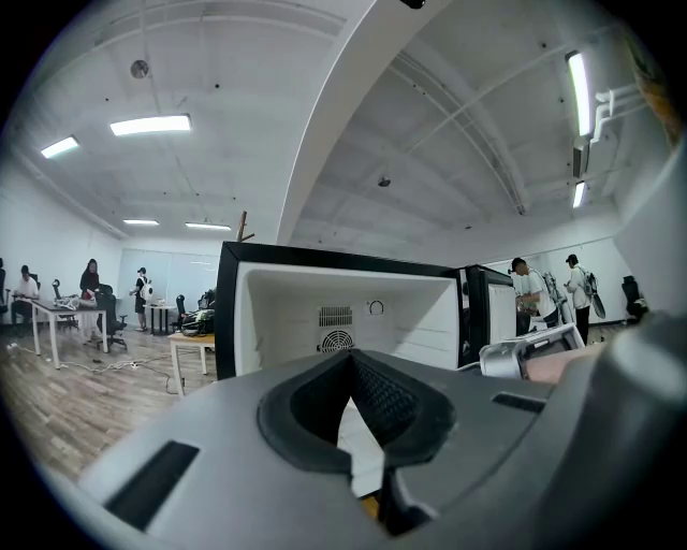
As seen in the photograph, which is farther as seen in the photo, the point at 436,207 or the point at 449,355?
the point at 436,207

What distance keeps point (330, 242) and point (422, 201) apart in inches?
117.26

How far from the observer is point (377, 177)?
2.82 meters

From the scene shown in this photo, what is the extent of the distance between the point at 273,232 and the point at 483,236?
21.613 feet

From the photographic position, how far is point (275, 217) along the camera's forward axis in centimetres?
397.3

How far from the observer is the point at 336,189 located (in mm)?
3151

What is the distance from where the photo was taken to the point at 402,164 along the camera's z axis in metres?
2.48

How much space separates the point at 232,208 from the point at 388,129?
3815 millimetres

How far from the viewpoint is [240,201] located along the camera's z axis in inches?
126.59

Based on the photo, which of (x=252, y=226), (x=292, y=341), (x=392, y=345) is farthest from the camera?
(x=252, y=226)

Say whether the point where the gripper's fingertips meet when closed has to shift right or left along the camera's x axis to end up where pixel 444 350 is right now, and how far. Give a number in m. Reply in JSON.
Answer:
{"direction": "right", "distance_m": 0.199}

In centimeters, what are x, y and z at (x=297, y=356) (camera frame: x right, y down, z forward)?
(-10.6, 18.8, 33.6)

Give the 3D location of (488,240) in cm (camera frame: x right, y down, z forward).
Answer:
(449.5, -103.8, 402.5)

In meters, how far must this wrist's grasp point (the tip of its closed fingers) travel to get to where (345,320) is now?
0.30

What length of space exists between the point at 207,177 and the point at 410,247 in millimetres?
6130

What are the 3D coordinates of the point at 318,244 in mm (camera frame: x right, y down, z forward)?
(-850, -926, 5084)

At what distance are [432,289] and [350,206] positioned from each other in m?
3.79

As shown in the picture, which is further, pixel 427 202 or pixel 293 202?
pixel 427 202

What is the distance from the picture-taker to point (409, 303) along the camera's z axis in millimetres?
389

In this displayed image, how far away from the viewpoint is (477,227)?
14.213 feet

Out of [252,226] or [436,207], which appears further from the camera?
[252,226]

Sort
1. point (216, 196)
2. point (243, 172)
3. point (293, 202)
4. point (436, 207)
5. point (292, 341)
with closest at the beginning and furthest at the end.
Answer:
point (292, 341) < point (293, 202) < point (243, 172) < point (216, 196) < point (436, 207)

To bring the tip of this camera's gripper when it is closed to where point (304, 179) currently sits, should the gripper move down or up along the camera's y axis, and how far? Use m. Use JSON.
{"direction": "up", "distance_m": 0.825}

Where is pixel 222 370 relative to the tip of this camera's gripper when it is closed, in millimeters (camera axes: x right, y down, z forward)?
(-134, 46, 19)

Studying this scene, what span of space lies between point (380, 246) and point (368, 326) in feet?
17.65

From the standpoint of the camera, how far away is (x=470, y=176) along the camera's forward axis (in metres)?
2.47

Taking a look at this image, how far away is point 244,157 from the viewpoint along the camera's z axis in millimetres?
2111
